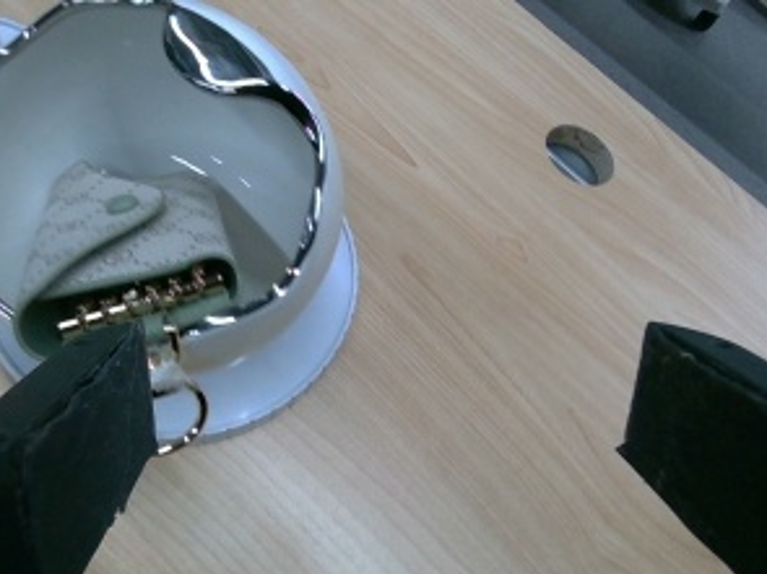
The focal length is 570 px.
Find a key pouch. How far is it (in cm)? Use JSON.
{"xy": [131, 255], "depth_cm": 16.5}
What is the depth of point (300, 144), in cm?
18.4
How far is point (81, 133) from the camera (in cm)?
23.2
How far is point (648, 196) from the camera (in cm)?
36.4
